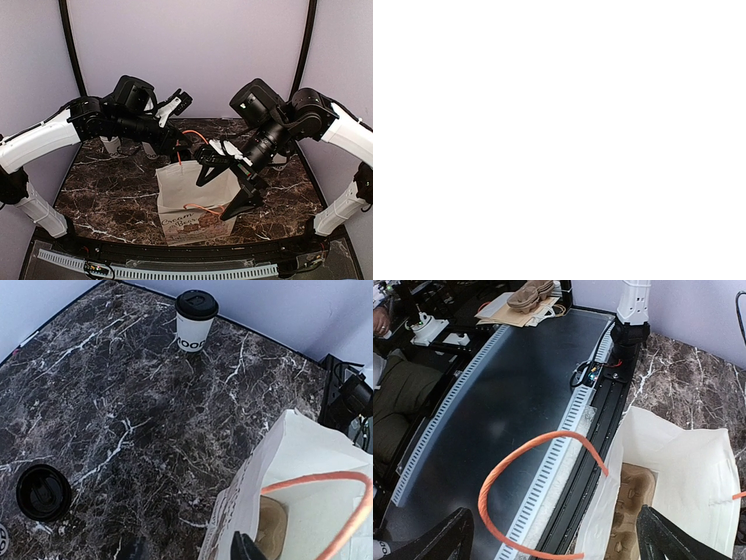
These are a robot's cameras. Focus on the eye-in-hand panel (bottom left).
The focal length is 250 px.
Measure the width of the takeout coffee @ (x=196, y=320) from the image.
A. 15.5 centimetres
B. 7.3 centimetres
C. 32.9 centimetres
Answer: B
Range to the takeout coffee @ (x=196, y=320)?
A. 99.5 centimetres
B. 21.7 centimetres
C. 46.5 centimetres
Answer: C
